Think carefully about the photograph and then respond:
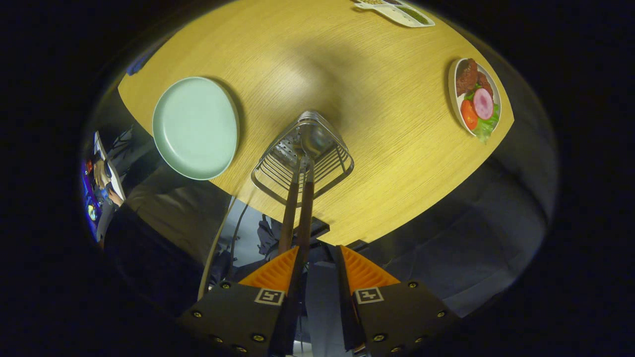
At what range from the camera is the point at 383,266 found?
2.023 ft

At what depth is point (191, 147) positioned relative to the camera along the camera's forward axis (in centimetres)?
23.5

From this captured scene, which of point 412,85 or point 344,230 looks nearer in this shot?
point 412,85

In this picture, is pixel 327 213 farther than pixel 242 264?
No

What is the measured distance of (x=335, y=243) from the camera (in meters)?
0.431

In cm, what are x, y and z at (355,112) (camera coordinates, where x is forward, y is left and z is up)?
(21.5, -5.0, 11.6)

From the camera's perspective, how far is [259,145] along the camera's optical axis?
252 mm

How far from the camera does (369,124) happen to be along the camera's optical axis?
8.86 inches

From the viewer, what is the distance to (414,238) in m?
0.585

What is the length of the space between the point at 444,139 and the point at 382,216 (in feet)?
0.806

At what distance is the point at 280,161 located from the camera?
26.0 cm

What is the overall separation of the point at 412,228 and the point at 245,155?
2.342 feet

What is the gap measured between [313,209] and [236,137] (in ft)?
0.753

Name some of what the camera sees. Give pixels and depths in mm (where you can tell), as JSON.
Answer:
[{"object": "white tray", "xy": [399, 11]}, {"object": "fork", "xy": [289, 208]}, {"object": "round wooden table", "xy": [347, 74], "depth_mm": 177}, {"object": "wire cutlery holder", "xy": [302, 157]}, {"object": "pale green plate", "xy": [194, 127], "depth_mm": 213}]

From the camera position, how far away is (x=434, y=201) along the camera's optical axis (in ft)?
1.094

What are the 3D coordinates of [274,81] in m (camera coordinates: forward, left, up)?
(0.186, 0.072, 0.170)

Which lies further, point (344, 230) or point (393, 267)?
point (393, 267)

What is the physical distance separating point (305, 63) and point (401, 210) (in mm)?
393
